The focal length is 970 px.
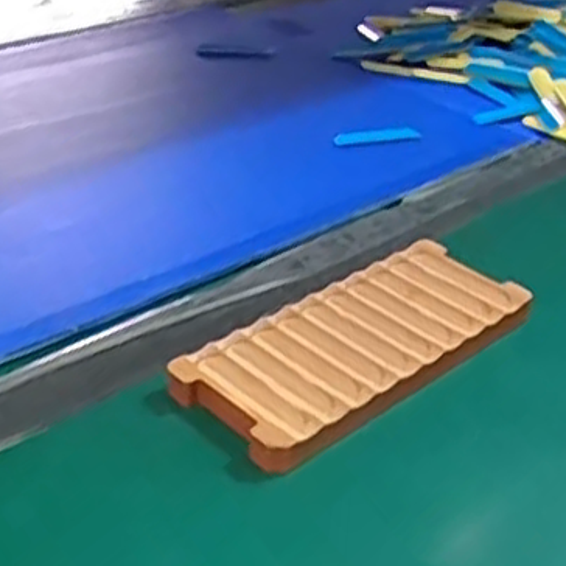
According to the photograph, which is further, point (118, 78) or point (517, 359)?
point (118, 78)

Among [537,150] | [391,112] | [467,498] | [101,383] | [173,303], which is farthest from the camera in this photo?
[391,112]

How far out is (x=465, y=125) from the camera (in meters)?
0.720

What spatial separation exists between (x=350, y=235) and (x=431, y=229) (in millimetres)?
53

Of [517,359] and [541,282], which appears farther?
[541,282]

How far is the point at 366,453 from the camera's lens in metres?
0.396

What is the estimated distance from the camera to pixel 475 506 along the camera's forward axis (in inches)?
15.01

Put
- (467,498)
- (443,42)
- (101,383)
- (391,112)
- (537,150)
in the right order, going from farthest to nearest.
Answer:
(443,42), (391,112), (537,150), (101,383), (467,498)

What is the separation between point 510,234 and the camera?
569 millimetres

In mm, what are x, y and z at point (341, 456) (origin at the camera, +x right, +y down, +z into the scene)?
(24, 71, 394)

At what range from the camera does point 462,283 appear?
501 mm

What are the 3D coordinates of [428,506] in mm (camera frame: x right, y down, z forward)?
(58, 89, 380)

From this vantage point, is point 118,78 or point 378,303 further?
point 118,78

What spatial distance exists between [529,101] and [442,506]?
443 mm

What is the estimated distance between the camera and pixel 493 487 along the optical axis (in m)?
0.390

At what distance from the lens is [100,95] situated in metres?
0.803

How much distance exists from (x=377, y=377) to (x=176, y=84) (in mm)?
452

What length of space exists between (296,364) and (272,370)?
12 millimetres

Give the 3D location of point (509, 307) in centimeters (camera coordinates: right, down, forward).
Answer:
(11.5, 1.2, 48.4)

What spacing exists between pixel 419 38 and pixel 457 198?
0.921 ft

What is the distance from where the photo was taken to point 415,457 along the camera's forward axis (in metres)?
0.397

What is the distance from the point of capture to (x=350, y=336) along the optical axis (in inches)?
18.02

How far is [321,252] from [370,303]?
0.073 meters
